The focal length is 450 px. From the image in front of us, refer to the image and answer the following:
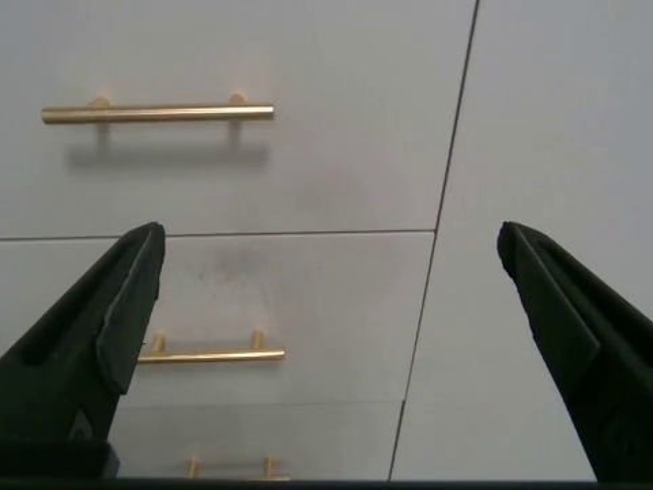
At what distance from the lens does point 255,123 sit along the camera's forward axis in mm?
311

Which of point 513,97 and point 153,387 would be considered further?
point 153,387

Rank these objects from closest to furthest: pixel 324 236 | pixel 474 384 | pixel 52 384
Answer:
pixel 52 384, pixel 324 236, pixel 474 384

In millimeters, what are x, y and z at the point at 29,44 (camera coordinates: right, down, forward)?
(-185, -125, 262)

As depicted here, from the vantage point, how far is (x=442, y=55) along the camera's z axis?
0.30 metres

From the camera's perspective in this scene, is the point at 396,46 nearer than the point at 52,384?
No

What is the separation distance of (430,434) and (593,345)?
0.55 meters

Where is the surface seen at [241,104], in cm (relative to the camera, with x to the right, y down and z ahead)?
(-5.6, -9.2, 28.7)

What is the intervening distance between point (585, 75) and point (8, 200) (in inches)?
17.02

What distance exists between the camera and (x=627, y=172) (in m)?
0.37

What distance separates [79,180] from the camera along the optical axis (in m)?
0.32

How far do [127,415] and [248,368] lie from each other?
167 millimetres

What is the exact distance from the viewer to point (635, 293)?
1.499 ft

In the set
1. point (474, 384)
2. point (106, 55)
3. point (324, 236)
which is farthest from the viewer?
point (474, 384)

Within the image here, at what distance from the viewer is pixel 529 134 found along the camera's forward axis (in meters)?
0.34

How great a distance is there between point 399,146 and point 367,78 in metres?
0.06

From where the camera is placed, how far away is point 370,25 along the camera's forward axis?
0.28 meters

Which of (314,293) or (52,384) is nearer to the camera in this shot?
(52,384)

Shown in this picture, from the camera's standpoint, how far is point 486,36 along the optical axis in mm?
295

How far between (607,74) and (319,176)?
21.4 centimetres

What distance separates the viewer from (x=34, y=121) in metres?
0.29

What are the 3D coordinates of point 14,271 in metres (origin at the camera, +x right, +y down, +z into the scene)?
(-0.269, 0.023, 0.364)

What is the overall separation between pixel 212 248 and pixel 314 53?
17.5 centimetres
